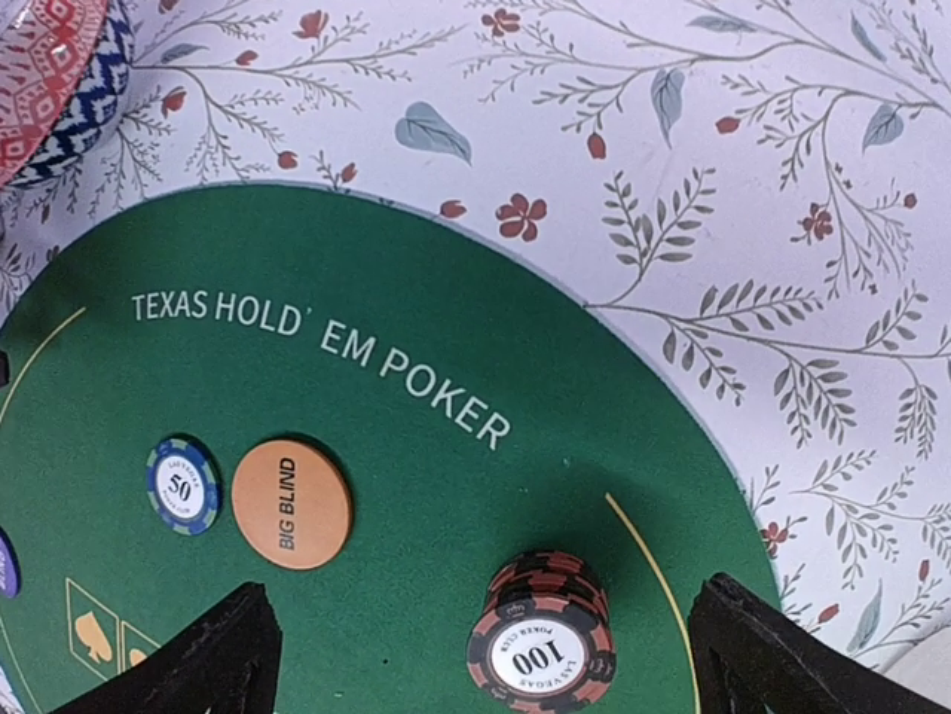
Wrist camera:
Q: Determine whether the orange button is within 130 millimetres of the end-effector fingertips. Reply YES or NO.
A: YES
